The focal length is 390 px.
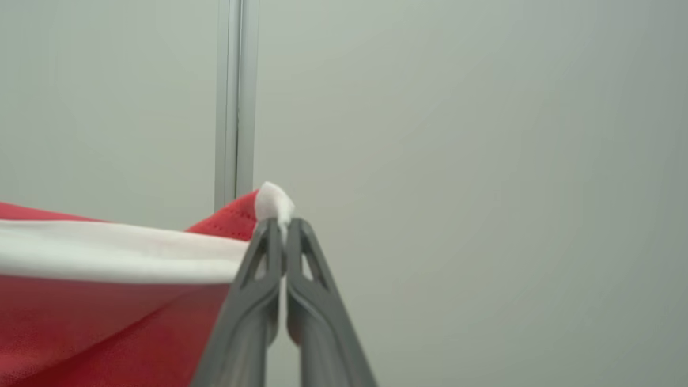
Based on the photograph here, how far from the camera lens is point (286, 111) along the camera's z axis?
0.668 meters

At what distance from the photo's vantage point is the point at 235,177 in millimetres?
680

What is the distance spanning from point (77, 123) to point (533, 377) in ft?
3.057

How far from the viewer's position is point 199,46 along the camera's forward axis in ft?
2.198

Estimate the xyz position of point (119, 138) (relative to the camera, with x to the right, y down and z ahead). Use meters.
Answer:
(-0.421, -0.106, 0.681)

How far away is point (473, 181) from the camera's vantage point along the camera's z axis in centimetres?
65.7

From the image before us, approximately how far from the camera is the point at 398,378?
0.677 metres

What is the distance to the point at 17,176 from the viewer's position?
689mm

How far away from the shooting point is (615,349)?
659 mm

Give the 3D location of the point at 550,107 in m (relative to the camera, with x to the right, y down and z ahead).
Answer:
(0.315, -0.133, 0.647)

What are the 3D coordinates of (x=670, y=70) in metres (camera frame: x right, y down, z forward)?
(0.484, -0.183, 0.637)

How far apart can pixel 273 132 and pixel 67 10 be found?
46.9 centimetres

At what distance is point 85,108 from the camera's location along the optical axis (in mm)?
682

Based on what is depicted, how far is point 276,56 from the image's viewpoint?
2.185 ft

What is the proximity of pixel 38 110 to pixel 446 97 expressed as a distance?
29.90 inches

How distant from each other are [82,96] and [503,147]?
0.754 meters

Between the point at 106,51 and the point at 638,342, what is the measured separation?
103.9cm

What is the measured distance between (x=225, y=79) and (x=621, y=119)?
2.081 feet
